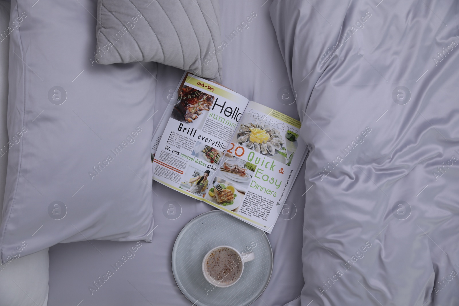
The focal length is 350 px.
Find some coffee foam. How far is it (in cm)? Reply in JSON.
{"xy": [224, 265], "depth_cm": 77.6}
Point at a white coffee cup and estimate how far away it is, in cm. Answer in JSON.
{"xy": [237, 263], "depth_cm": 77.3}
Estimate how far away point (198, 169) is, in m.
0.852
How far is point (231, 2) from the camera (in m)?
0.912
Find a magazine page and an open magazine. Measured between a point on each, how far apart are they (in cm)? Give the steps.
Magazine page: at (259, 167), depth ~ 84.1 cm
Open magazine: at (227, 151), depth ~ 85.2 cm
Offset across the image ~ 8.5 cm
Depth offset = 85.2 - 84.1 = 1.1 cm
Distance = sqrt(offset across the image**2 + depth offset**2) = sqrt(8.5**2 + 1.1**2) = 8.6 cm
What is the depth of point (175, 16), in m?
0.730
